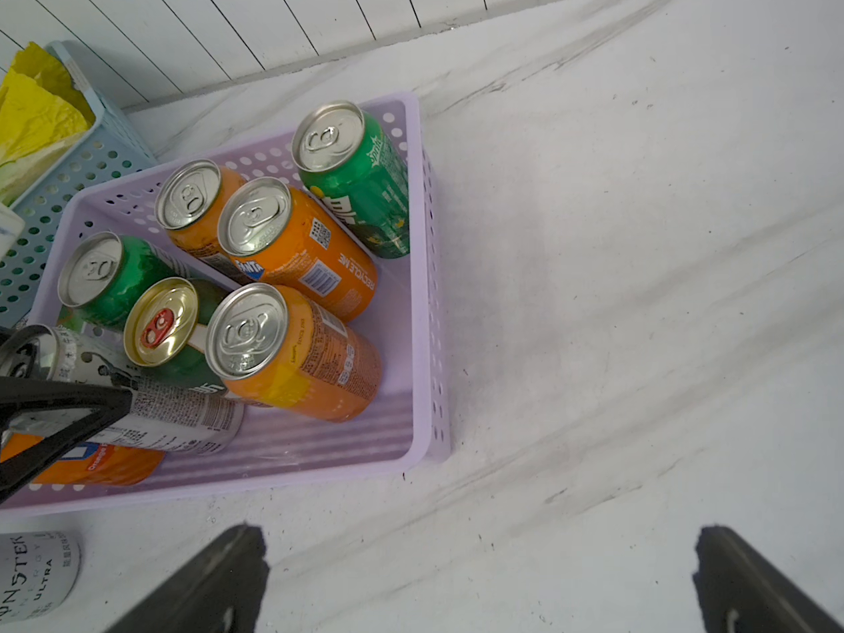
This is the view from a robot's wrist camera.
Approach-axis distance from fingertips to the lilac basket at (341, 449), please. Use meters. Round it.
0.19
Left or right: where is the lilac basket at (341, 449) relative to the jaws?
left
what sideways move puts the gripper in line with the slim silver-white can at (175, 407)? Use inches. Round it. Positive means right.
-8
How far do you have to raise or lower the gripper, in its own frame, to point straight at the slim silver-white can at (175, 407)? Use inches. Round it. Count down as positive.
5
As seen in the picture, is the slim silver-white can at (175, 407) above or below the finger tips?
above
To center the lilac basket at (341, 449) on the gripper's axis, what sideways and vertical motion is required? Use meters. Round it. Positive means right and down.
[-0.11, 0.16]
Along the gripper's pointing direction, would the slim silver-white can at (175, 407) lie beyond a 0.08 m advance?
yes
